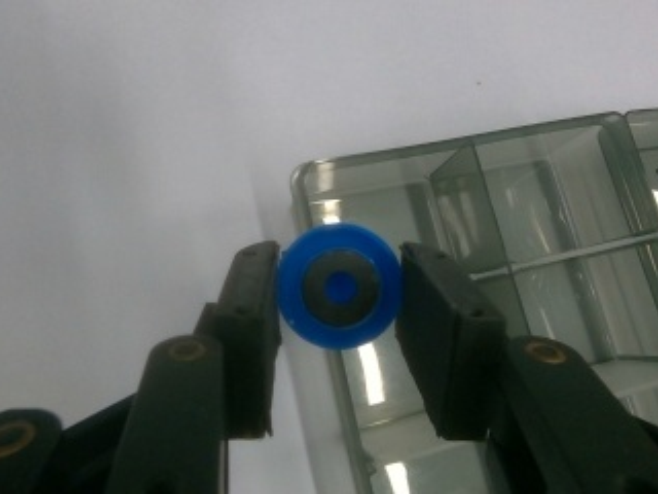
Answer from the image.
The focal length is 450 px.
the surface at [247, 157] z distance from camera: 19 cm
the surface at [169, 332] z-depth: 17 cm
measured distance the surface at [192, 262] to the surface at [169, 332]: 3 cm
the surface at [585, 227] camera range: 21 cm
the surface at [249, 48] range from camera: 20 cm
